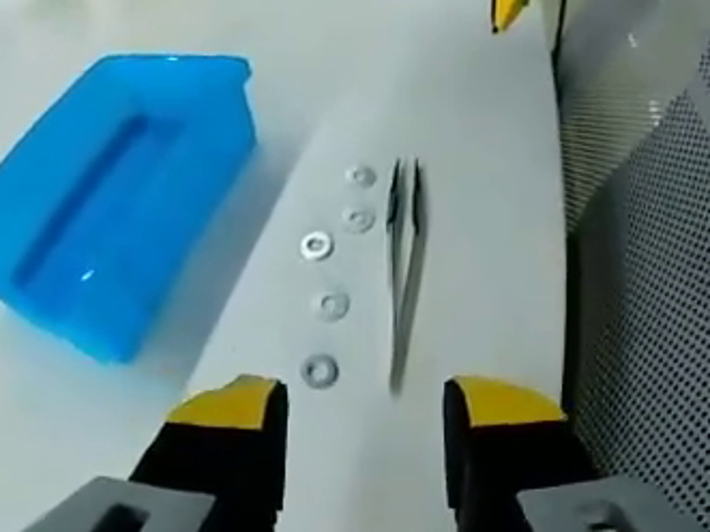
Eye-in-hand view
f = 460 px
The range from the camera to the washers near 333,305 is 0.196 m.
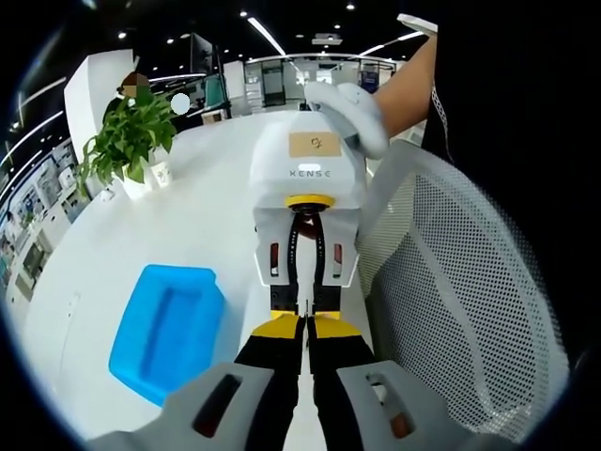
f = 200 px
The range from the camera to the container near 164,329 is 0.187 m.
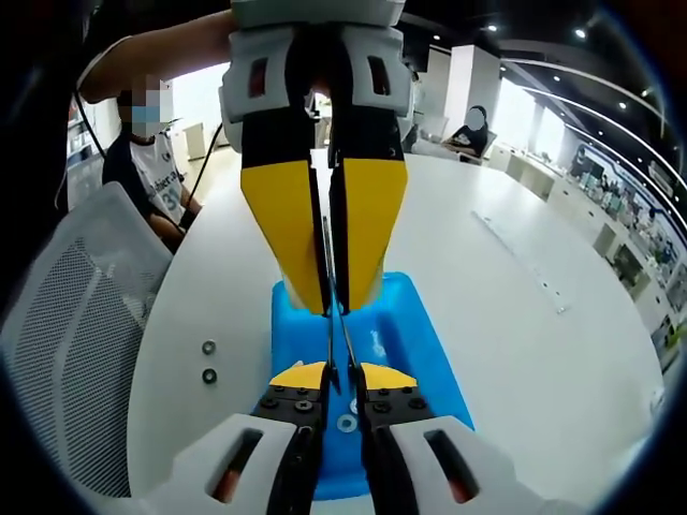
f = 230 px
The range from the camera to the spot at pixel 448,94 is 2.952 m.
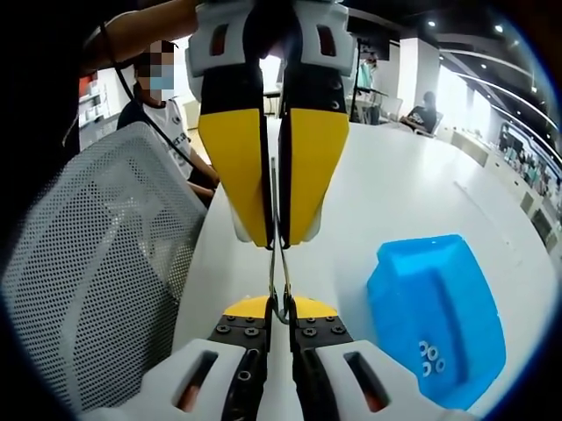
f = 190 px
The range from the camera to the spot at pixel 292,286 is 0.163 m.
